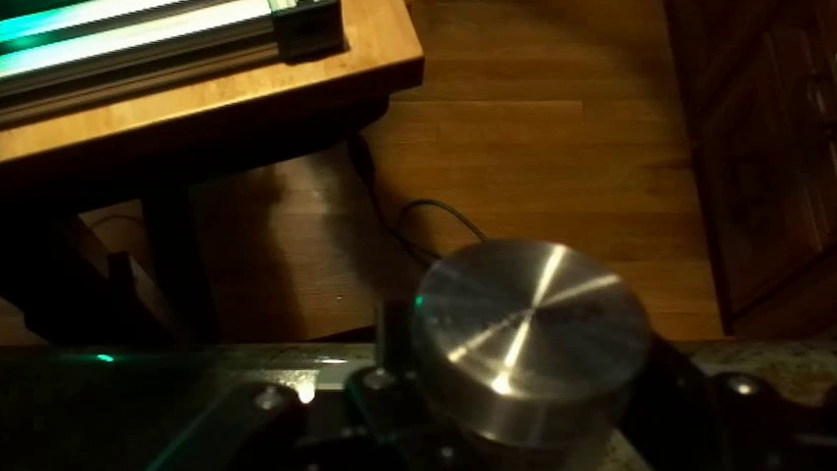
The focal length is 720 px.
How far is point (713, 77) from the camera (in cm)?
128.3
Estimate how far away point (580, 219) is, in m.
1.376
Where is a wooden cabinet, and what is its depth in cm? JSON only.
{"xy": [812, 132], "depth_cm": 97.5}
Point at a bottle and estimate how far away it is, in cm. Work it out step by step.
Position in the image: (519, 427)
Opposite edges: (412, 307), (626, 410)
Size in the image = √((626 - 412)² + (410 - 307)²) = 237 px
Physical size ≈ 4.4 cm
Depth = focal length · physical size / size in the image = 720 · 4.4 / 237 = 13.4 cm
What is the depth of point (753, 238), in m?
1.142
